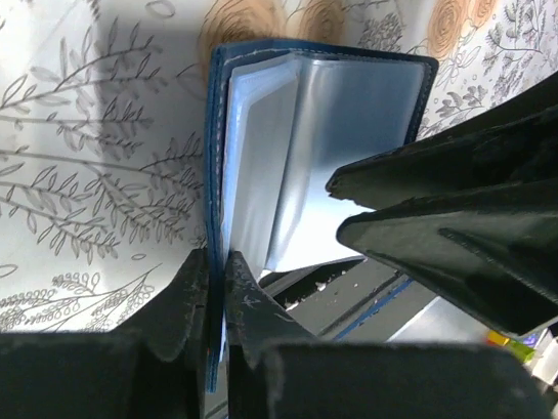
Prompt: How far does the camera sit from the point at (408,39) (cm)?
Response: 22.6

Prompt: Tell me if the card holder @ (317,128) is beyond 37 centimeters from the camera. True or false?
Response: false

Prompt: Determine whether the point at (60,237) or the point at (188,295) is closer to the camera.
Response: point at (188,295)

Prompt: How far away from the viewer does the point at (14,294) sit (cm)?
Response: 12.6

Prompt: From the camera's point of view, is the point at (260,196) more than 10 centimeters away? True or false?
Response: true

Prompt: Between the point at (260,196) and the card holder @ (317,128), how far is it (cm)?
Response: 4.3

